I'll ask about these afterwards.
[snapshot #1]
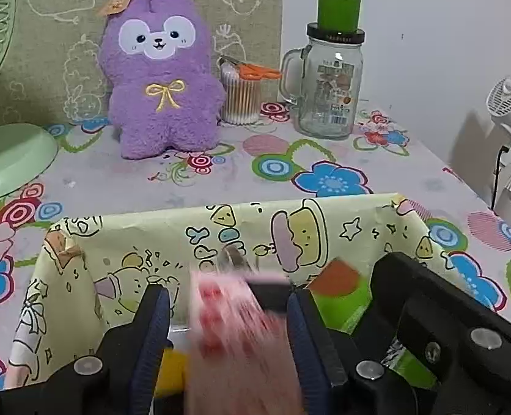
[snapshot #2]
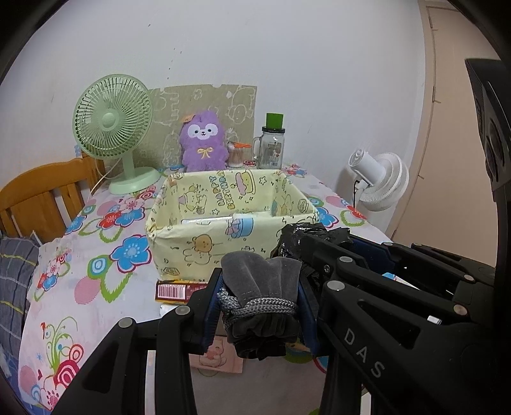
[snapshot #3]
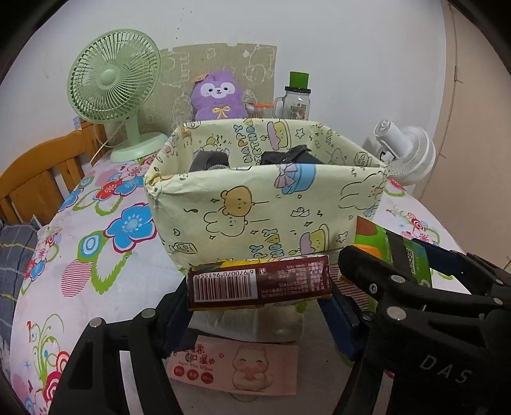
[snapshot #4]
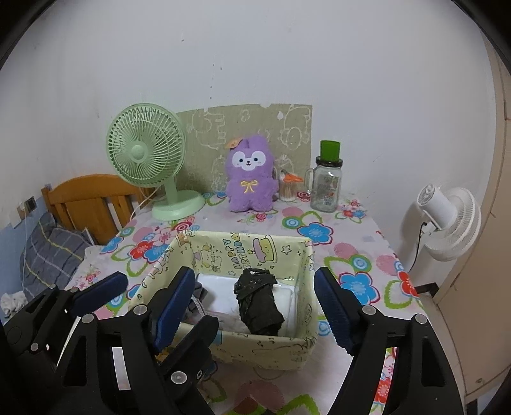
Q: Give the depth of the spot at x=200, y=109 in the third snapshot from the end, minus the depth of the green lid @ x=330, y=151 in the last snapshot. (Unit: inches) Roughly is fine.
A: 5 inches.
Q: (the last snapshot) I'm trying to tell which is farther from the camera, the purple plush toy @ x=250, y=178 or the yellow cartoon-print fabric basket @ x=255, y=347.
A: The purple plush toy.
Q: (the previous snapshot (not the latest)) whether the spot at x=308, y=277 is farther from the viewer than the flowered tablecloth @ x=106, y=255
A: No.
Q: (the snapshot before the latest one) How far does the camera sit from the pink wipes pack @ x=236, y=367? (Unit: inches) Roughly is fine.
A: About 4 inches.
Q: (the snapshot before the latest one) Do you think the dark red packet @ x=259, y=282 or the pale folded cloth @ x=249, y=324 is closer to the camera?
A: The dark red packet.
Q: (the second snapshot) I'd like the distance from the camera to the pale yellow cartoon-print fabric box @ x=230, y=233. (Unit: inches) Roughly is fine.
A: About 8 inches.
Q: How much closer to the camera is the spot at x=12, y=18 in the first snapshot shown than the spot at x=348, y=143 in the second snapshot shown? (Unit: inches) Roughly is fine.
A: 21 inches.
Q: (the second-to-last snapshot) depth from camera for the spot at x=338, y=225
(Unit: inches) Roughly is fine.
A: About 6 inches.
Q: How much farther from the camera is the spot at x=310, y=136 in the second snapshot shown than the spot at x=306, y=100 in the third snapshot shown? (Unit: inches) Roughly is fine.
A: 11 inches.
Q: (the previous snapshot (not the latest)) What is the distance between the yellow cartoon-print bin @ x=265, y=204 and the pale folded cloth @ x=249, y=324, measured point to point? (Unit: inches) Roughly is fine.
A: About 3 inches.
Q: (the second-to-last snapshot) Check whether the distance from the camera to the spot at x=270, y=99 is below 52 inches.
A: Yes.
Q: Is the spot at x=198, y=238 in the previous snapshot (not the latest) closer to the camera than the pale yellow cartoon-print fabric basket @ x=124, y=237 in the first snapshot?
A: Yes.
